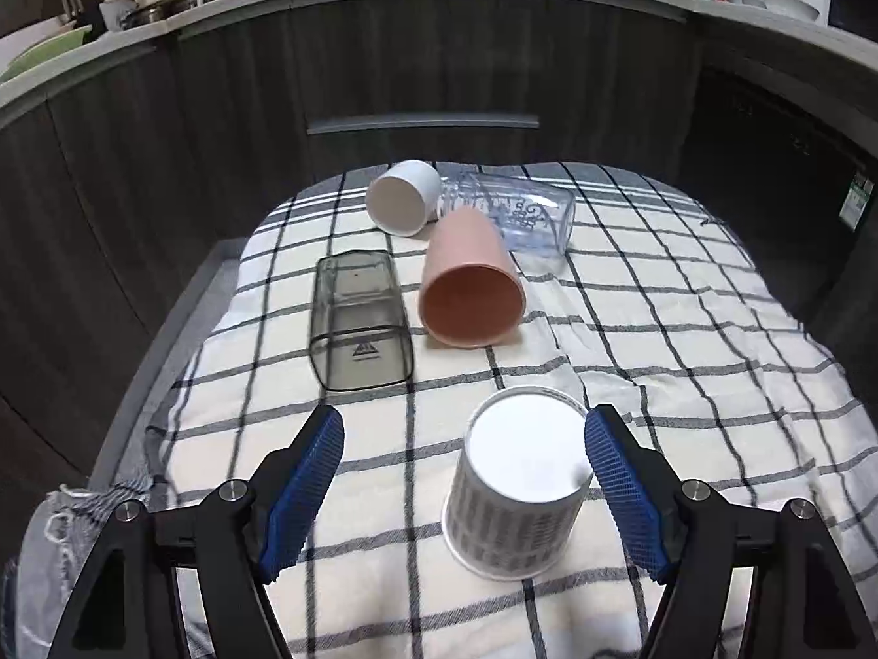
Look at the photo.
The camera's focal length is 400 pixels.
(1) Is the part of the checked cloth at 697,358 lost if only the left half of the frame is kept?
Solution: yes
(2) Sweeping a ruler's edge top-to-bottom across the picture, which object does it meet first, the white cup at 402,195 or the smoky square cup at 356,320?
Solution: the white cup
